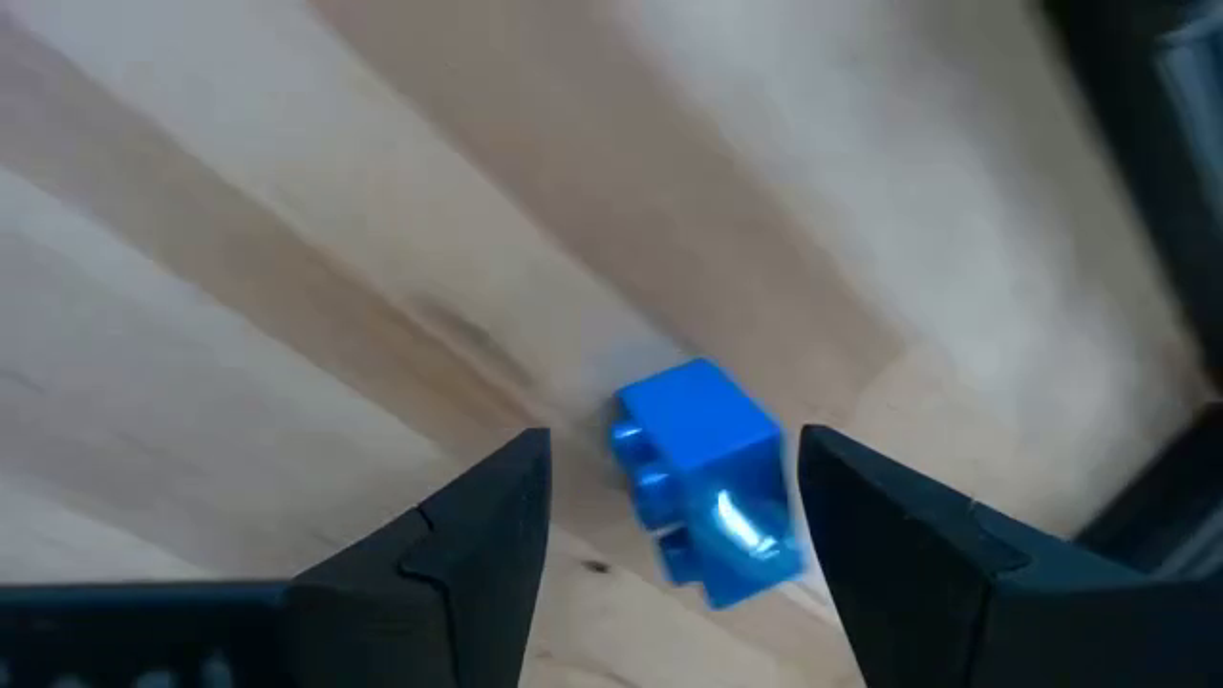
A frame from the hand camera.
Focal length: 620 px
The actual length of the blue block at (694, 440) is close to 4 centimetres.
